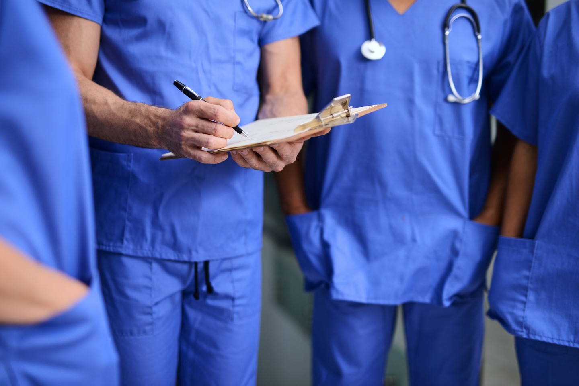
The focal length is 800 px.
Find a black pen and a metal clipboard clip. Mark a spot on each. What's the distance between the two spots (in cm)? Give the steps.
Black pen: at (200, 98), depth ≈ 114.3 cm
Metal clipboard clip: at (332, 114), depth ≈ 101.7 cm
Offset in the image plane ≈ 18.7 cm
Depth offset = 114.3 − 101.7 = 12.6 cm
Total distance = √(offset in the image plane² + depth offset²) = √(18.7² + 12.6²) = 22.5 cm
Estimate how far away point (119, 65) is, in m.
1.242
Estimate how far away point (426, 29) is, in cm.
136.9
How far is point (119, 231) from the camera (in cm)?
124.7
